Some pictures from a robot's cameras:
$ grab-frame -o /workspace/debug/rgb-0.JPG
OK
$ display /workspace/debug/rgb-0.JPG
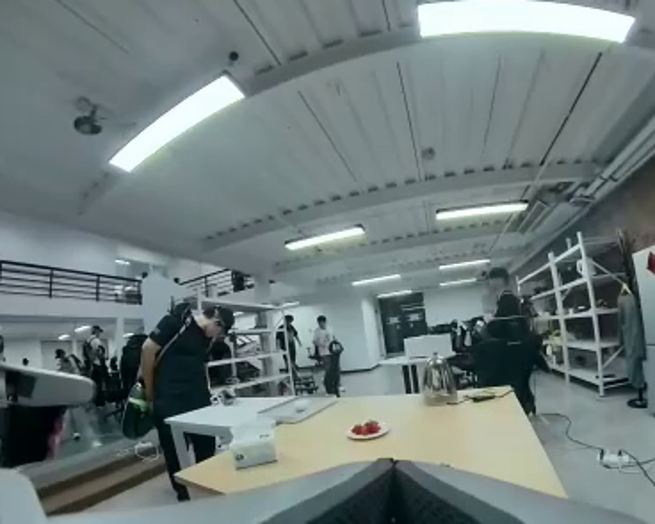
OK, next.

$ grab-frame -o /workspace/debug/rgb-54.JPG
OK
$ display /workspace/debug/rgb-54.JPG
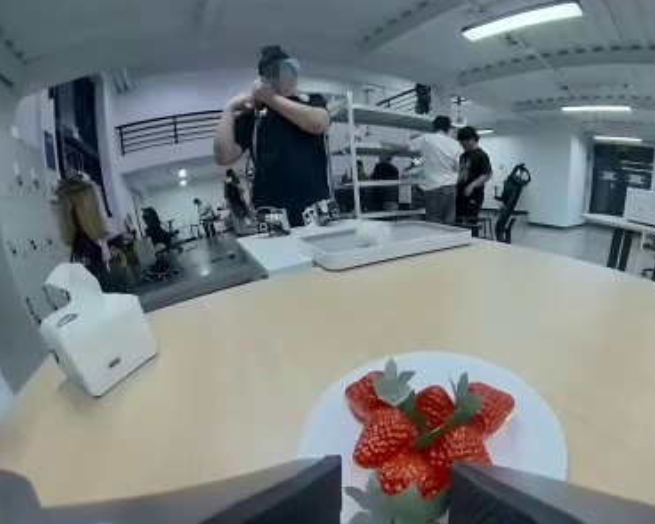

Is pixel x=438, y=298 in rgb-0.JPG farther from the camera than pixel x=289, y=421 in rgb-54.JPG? yes
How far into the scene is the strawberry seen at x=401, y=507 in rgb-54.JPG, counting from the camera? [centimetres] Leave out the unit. 8.3
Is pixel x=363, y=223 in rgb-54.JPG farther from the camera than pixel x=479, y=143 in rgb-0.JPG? no
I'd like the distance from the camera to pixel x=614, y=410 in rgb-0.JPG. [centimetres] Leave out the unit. 135.0
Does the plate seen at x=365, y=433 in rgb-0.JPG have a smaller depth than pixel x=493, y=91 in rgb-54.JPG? yes
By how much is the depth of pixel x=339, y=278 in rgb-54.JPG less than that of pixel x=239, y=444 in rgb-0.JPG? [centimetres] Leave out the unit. 20.5
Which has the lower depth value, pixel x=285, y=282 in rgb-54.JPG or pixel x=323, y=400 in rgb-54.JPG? pixel x=323, y=400 in rgb-54.JPG
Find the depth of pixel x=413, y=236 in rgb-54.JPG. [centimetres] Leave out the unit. 72.1
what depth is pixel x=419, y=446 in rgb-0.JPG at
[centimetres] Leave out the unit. 60.3
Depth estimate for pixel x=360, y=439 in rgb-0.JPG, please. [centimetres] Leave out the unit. 73.7
